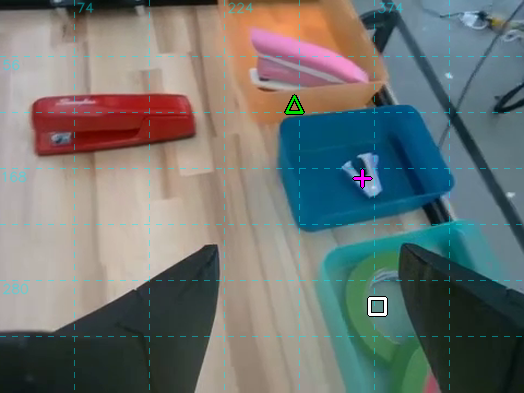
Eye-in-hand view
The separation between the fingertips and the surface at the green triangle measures 371 mm.
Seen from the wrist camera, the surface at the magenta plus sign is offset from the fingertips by 94 mm right.
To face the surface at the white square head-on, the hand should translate 96 mm right and 191 mm down.
